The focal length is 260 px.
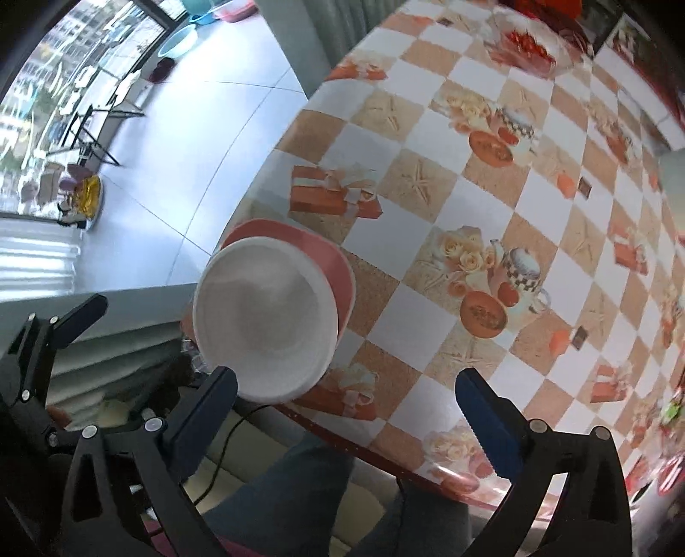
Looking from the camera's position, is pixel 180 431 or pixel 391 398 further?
pixel 391 398

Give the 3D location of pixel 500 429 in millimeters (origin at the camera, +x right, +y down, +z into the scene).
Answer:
(51, 44, 67)

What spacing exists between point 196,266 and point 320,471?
0.87m

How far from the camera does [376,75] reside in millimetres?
230

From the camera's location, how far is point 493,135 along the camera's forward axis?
0.21 metres

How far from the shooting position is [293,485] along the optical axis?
285mm

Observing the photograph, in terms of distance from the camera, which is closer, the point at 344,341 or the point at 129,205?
the point at 344,341

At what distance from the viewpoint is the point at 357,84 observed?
23.4 centimetres

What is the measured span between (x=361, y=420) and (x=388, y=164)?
25.7 centimetres

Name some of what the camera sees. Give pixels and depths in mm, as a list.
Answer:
- pink plate (338, 266): 204 mm
- white plate (266, 319): 233 mm

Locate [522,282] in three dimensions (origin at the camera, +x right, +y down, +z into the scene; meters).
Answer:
(0.173, -0.012, 0.216)

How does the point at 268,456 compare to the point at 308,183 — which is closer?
the point at 308,183

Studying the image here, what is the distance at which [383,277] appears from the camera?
240 mm

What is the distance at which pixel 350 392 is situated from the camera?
0.25 meters

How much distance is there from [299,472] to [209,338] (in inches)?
9.78

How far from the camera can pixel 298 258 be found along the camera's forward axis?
7.25 inches

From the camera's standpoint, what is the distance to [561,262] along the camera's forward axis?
0.21 m

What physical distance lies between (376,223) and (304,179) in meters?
0.09
